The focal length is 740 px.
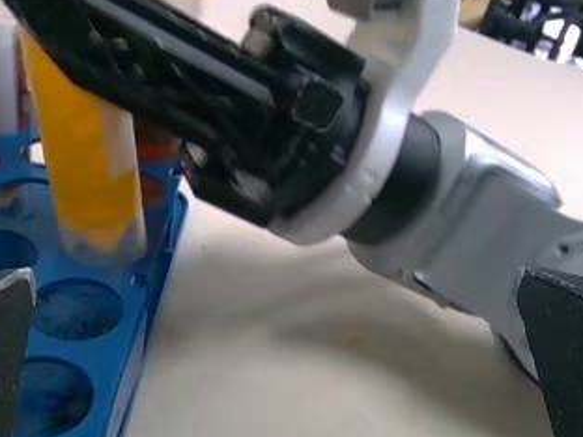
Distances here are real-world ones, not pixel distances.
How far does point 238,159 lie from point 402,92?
52mm

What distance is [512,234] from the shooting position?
25.1 centimetres

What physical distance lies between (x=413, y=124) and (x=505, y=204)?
0.131 feet

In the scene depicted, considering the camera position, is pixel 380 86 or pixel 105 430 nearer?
pixel 105 430

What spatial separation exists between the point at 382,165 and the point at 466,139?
1.57 inches

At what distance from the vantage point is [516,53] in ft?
2.151

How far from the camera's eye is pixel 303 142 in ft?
0.702

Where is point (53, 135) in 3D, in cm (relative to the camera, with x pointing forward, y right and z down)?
(20.9, -6.9, -2.4)

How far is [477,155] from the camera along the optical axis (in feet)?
0.814

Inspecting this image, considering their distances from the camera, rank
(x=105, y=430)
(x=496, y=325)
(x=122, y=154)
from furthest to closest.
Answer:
(x=496, y=325), (x=122, y=154), (x=105, y=430)

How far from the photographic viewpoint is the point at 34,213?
0.820 feet

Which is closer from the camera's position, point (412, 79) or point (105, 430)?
point (105, 430)

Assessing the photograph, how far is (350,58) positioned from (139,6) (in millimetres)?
66

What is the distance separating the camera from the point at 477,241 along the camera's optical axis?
25.3 cm

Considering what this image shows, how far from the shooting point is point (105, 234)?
225 millimetres

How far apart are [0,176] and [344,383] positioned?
145 millimetres

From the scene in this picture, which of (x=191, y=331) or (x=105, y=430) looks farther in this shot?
(x=191, y=331)

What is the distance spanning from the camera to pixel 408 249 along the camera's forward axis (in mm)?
256

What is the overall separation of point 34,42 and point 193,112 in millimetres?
47

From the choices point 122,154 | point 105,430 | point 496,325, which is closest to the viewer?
point 105,430

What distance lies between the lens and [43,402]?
18.9cm

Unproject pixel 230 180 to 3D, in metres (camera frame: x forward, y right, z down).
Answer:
(0.227, -0.019, -0.012)

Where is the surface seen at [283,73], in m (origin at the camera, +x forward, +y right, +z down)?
(0.216, -0.002, -0.042)
